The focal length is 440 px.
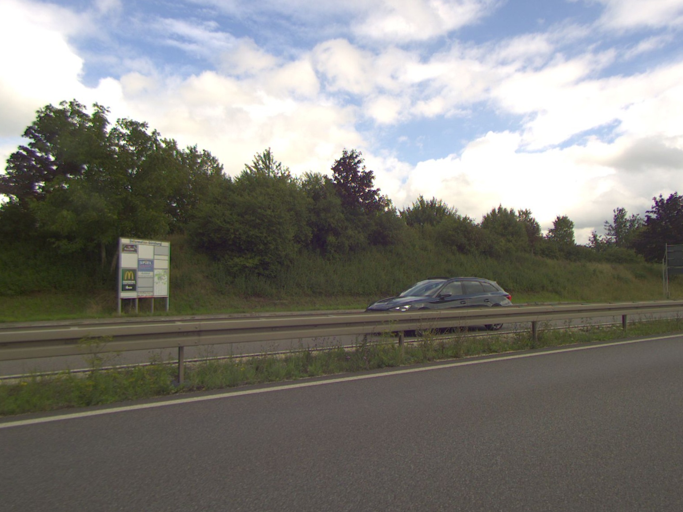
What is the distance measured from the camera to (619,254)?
5557cm

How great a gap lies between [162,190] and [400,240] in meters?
22.7

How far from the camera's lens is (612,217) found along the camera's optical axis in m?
62.6

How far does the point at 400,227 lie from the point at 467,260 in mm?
6349

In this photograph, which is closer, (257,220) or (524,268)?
(257,220)

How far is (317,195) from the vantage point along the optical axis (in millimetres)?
33366

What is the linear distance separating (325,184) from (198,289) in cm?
1303

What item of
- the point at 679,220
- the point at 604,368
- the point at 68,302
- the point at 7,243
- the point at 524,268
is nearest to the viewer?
the point at 604,368

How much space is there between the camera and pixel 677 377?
6460mm

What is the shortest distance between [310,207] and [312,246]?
108 inches

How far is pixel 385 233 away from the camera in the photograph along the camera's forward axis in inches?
1423

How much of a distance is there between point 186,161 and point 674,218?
49.2 m

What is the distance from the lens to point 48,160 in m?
21.3

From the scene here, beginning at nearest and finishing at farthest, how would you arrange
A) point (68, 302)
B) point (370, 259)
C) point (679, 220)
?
point (68, 302)
point (370, 259)
point (679, 220)

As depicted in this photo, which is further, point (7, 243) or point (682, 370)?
point (7, 243)

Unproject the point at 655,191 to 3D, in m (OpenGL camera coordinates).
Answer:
(35.55, 7.04, -50.85)

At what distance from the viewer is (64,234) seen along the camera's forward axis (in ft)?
77.0

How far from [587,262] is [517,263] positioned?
42.0ft

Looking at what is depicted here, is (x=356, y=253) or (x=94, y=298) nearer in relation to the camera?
(x=94, y=298)

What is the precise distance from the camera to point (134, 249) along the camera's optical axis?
65.1 feet

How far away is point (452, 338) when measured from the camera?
9.09 metres

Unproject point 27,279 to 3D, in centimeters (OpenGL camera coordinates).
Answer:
(-1430, -102, -1949)

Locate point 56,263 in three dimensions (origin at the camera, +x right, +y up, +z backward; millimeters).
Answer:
(-14005, -343, -21061)
